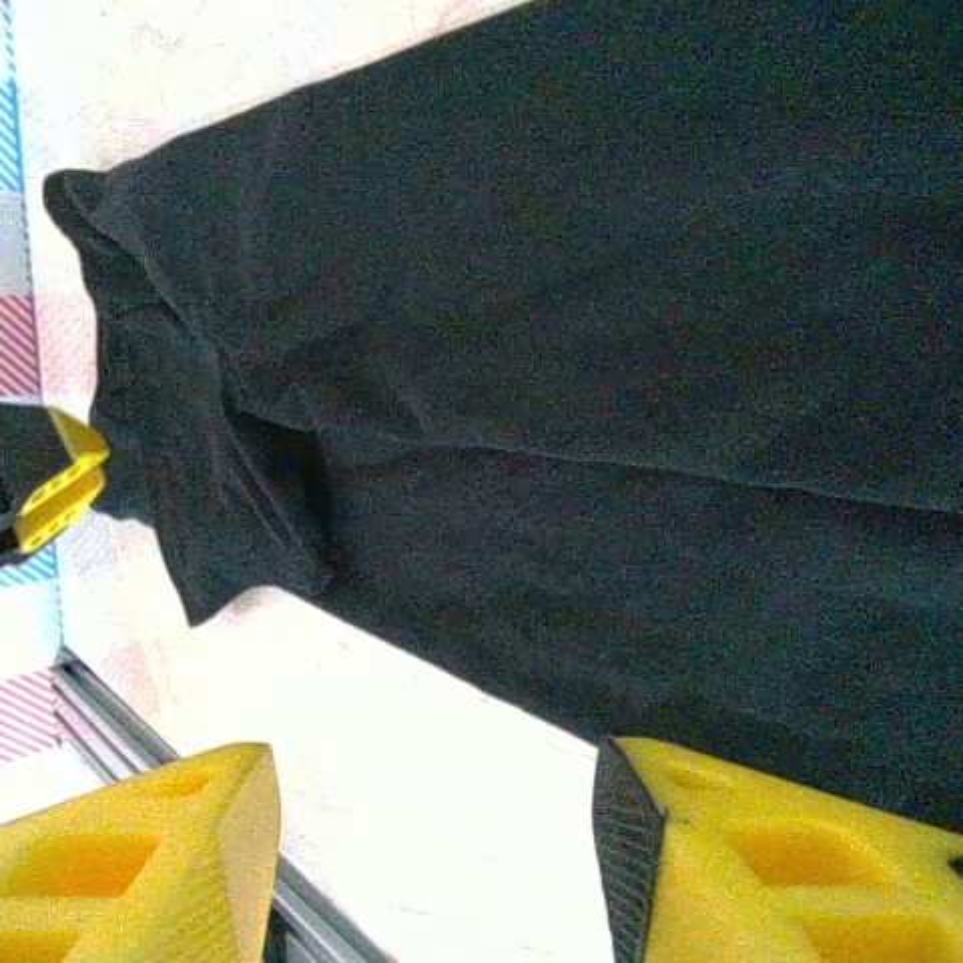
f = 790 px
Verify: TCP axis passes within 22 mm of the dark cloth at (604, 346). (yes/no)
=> no
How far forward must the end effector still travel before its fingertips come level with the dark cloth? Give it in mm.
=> 160 mm ahead.
